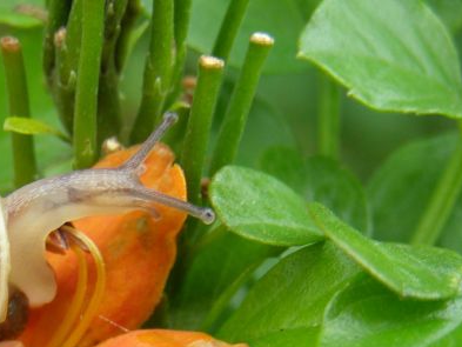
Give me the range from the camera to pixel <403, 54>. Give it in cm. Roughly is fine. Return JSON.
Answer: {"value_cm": 19}
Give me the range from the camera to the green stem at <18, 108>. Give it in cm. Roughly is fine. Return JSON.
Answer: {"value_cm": 19}
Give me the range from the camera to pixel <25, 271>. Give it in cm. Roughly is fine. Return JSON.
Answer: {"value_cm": 19}
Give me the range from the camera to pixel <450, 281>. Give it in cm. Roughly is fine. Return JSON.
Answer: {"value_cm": 16}
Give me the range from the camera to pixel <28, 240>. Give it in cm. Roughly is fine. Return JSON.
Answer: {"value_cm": 19}
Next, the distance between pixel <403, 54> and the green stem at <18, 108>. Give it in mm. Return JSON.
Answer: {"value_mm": 38}
